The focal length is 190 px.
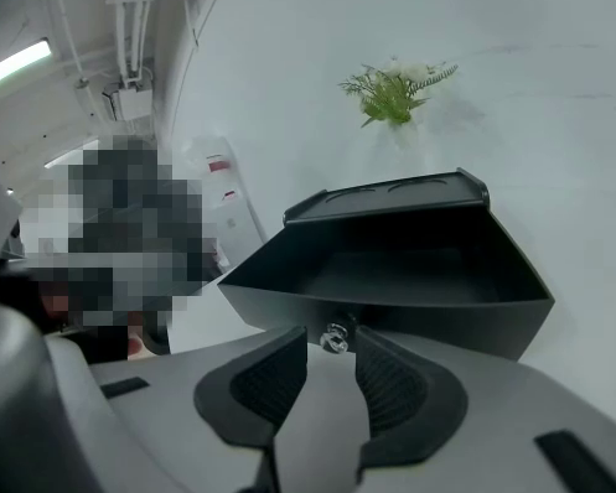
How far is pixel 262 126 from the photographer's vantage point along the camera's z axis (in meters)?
0.764

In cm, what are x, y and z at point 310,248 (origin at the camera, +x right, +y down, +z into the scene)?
(0.3, 0.2, 23.9)

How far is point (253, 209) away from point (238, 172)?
25.9cm

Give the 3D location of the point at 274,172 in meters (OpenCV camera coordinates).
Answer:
(-0.163, -0.348, 0.853)

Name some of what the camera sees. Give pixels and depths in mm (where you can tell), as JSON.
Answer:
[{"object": "small green plant", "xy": [396, 92], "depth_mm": 241}, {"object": "drawer", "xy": [400, 283]}, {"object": "small metal knob", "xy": [335, 335]}]

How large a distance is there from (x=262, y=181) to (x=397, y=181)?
85.4 centimetres

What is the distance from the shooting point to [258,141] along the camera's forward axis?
832mm

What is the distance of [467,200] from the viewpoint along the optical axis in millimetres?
129

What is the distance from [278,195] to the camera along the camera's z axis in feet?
3.012

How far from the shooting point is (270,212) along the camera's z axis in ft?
3.470

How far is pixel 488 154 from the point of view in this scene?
26.2cm

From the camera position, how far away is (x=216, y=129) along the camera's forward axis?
1.121 meters

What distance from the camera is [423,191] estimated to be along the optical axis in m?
0.182

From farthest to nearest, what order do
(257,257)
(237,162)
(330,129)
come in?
(237,162) > (330,129) > (257,257)

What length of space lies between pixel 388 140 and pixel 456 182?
1.053 ft

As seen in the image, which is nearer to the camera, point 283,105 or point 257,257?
point 257,257

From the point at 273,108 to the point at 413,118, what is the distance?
1.982 feet

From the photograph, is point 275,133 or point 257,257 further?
point 275,133
